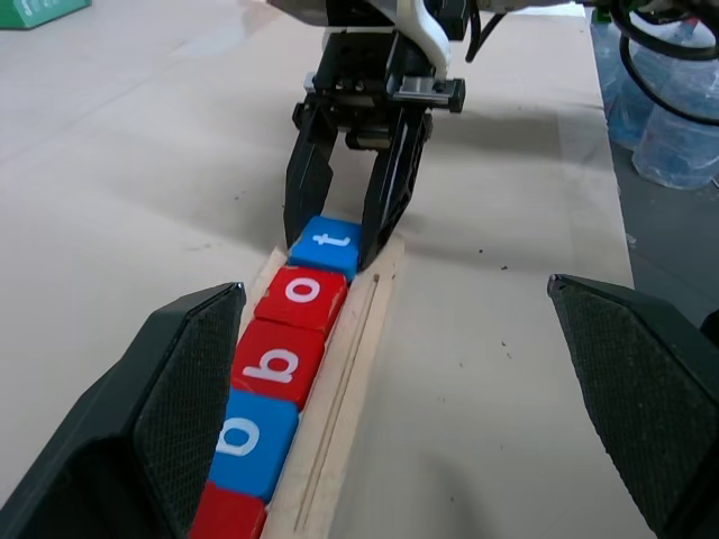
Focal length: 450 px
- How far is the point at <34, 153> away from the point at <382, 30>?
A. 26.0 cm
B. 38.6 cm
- A
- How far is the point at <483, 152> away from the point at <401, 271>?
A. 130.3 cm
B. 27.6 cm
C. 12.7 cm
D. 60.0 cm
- C
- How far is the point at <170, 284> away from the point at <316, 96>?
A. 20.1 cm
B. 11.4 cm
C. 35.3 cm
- B
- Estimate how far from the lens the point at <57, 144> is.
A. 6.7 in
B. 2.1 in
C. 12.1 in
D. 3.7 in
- C
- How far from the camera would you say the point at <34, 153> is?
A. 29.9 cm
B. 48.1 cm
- A
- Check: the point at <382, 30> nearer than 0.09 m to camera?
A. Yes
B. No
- B
